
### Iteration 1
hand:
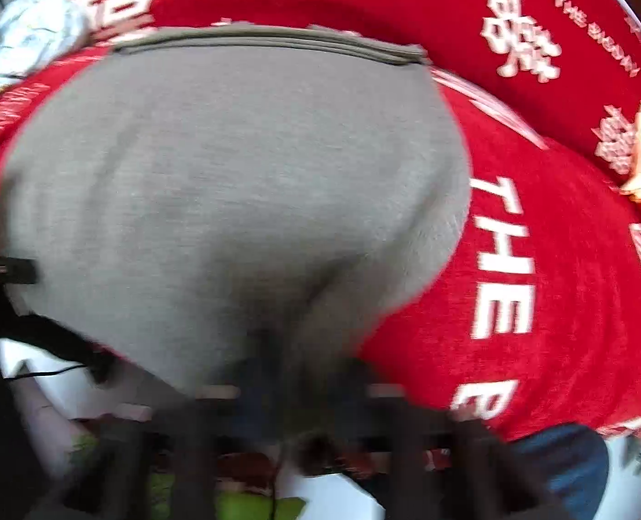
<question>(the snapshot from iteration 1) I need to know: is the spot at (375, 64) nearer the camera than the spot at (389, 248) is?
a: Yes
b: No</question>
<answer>b</answer>

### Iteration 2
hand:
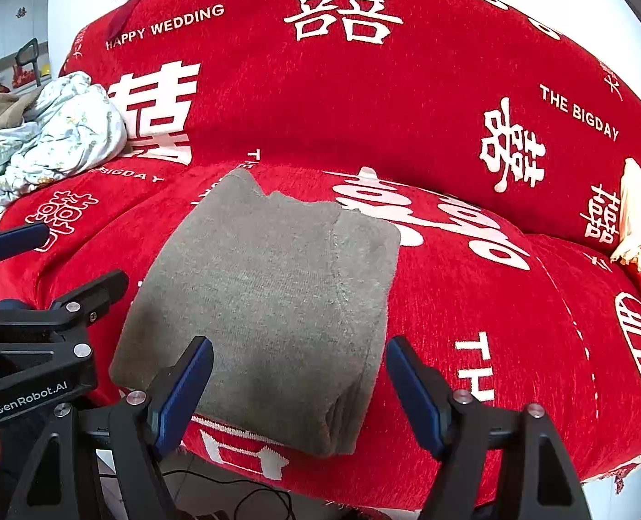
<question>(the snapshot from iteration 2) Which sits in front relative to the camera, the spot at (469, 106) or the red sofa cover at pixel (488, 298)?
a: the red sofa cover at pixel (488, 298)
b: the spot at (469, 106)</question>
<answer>a</answer>
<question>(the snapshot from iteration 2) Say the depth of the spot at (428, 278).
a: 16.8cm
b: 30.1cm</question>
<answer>b</answer>
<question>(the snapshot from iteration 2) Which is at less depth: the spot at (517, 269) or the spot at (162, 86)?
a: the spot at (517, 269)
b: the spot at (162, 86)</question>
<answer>a</answer>
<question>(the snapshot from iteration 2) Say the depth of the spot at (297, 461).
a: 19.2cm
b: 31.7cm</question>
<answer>a</answer>
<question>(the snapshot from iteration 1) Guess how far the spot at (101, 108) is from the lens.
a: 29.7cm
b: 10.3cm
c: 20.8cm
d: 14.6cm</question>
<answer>d</answer>
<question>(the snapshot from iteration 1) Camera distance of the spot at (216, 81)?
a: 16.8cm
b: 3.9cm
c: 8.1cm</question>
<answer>a</answer>
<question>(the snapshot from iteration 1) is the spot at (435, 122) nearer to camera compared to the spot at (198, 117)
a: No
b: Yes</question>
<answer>a</answer>
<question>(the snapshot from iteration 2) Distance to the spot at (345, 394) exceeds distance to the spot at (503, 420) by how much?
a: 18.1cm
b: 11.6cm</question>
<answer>b</answer>
